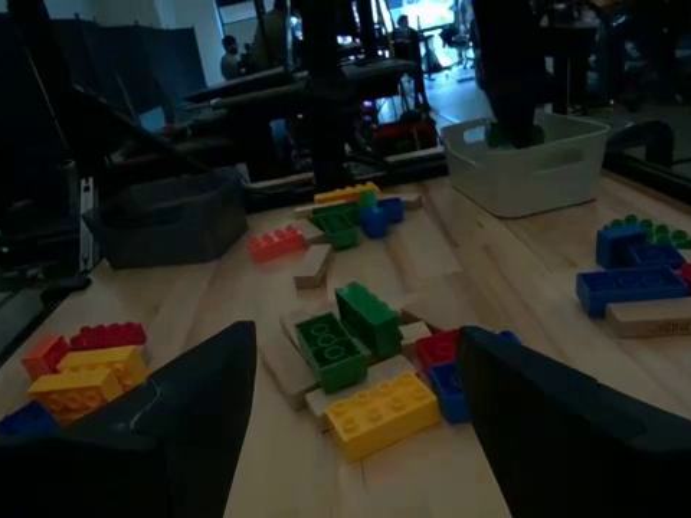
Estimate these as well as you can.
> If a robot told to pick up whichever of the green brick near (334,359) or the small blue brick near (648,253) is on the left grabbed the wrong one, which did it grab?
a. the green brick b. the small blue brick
b.
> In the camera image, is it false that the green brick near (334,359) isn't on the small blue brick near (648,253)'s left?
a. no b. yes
b.
